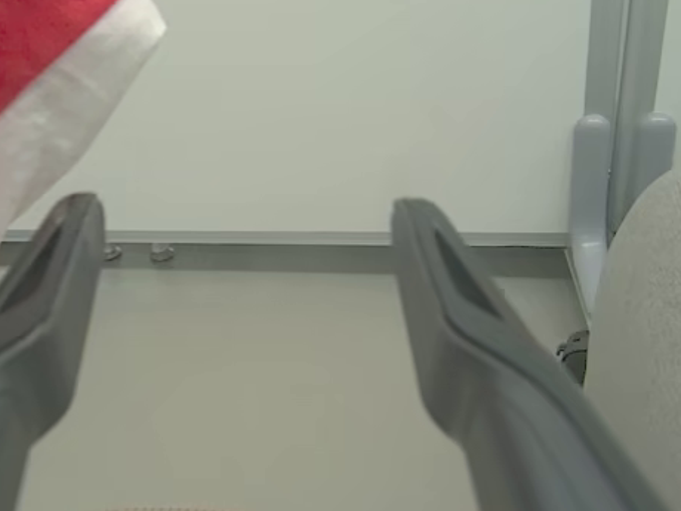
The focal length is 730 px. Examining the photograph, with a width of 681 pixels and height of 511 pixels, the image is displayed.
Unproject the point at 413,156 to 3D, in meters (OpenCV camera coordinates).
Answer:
(0.089, -0.124, 0.918)

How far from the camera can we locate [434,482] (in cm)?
74.6

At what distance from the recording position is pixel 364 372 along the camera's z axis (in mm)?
877

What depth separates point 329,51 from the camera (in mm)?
855

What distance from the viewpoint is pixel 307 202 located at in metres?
0.971

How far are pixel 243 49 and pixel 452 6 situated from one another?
249mm

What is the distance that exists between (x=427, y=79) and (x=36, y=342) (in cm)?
82.3

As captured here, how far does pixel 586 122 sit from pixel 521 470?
0.848 metres

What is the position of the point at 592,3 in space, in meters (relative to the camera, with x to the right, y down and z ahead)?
(0.270, -0.271, 0.800)

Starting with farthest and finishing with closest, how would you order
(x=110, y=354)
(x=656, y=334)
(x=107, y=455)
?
(x=110, y=354), (x=107, y=455), (x=656, y=334)

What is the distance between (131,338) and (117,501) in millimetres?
259

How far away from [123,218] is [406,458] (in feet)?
1.654

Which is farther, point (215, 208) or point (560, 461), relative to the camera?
point (215, 208)

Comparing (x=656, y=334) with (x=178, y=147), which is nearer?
(x=656, y=334)

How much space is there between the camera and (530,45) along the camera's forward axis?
0.831 metres

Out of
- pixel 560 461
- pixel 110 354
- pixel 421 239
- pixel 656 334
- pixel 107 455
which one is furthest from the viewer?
pixel 110 354

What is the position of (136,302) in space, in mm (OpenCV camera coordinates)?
(-287, 69, 1014)

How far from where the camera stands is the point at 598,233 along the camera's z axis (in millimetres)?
923

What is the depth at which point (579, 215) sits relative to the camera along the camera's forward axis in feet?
3.027

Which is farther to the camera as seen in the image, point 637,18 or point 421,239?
point 637,18

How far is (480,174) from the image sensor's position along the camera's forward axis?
92.3 cm

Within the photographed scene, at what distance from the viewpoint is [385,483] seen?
744mm

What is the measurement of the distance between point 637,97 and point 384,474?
49.2cm
